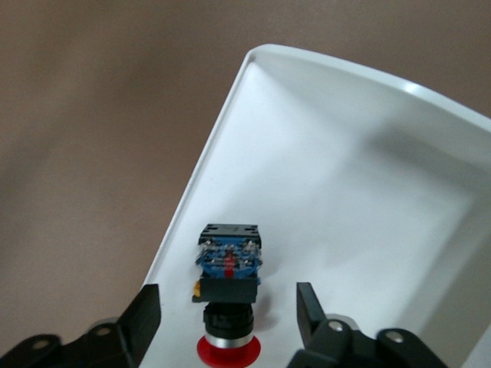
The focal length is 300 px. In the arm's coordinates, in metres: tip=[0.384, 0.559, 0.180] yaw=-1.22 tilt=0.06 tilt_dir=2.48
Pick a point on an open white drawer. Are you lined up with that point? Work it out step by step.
Open white drawer: at (367, 192)
Going straight down, the gripper lands at: (227, 293)
Gap right in the picture ≈ 0.087 m
Gap up in the picture ≈ 0.050 m
Picture right, in the arm's axes = (cos(yaw), sin(yaw)) = (cos(-1.22), sin(-1.22)) = (0.344, -0.939)
Picture up, in the arm's axes = (-sin(yaw), cos(yaw)) = (0.939, 0.344)
Move = gap right × picture right + gap up × picture up = 0.087 × (0.344, -0.939) + 0.050 × (0.939, 0.344) = (0.077, -0.064) m
Goal = tip + move = (0.384, 0.559) + (0.077, -0.064) = (0.461, 0.495) m
Distance to move = √(0.077² + (-0.064)²) = 0.100 m
Lined up (within 0.02 m)? 0.100 ≥ 0.02, so no
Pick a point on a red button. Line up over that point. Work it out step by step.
Red button: at (228, 264)
Going straight down, the gripper lands at: (227, 293)
Gap right in the picture ≈ 0.000 m
Gap up in the picture ≈ 0.015 m
Picture right, in the arm's axes = (cos(yaw), sin(yaw)) = (cos(-1.22), sin(-1.22)) = (0.344, -0.939)
Picture up, in the arm's axes = (-sin(yaw), cos(yaw)) = (0.939, 0.344)
Move = gap right × picture right + gap up × picture up = 0.000 × (0.344, -0.939) + 0.015 × (0.939, 0.344) = (0.014, 0.005) m
Goal = tip + move = (0.384, 0.559) + (0.014, 0.005) = (0.398, 0.564) m
Distance to move = √(0.014² + 0.005²) = 0.015 m
Lined up to begin with (within 0.02 m)? 0.015 < 0.02, so yes
